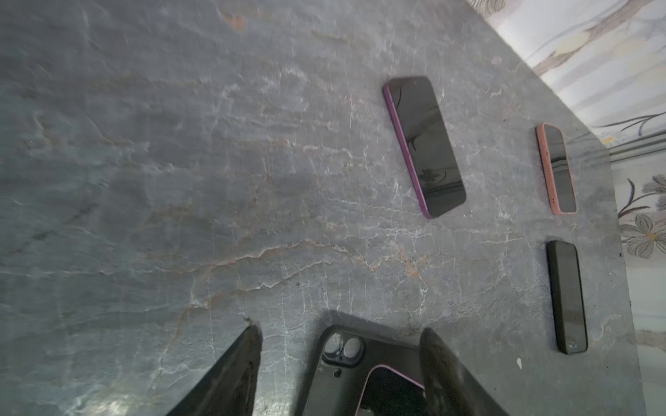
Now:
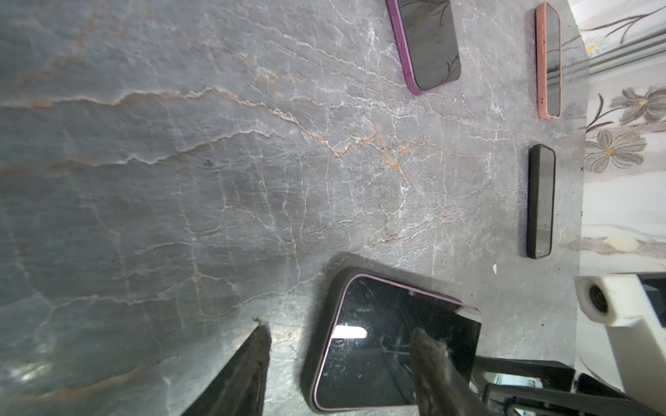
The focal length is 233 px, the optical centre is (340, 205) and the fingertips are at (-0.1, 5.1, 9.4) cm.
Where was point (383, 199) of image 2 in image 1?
[406, 300]
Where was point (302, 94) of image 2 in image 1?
[351, 233]
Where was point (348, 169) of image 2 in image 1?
[380, 279]
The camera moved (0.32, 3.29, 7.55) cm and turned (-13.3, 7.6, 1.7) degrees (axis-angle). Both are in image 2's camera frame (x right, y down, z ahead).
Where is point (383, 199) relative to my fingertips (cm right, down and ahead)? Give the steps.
Same point in image 1: (406, 300)
Lens distortion: small, but non-square pixels can throw off triangulation
Estimated depth ≈ 16.3 cm
Right of the camera = (x − centre x) × depth ÷ focal length = (383 − 340) × 16.3 ÷ 233 = 3.0 cm
Down from the camera = (y − centre y) × depth ÷ focal length = (199 − 205) × 16.3 ÷ 233 = -0.4 cm
Offset = (right, down, depth) − fingertips = (3.0, -0.4, 16.3) − (-0.1, 5.1, 9.4) = (3.1, -5.5, 6.9) cm
If I closed now, would that point be between the fingertips? no
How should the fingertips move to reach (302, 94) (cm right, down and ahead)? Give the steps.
Same point in image 1: (351, 233)
Lens distortion: small, but non-square pixels can throw off triangulation
Estimated depth ≈ 12.7 cm
Right of the camera ≈ -2.1 cm
Down from the camera ≈ -5.7 cm
Offset = (right, down, depth) − fingertips = (-2.1, -5.7, 12.7) − (-0.1, 5.1, 9.4) = (-2.0, -10.8, 3.3) cm
If I closed now, would that point be between the fingertips? no
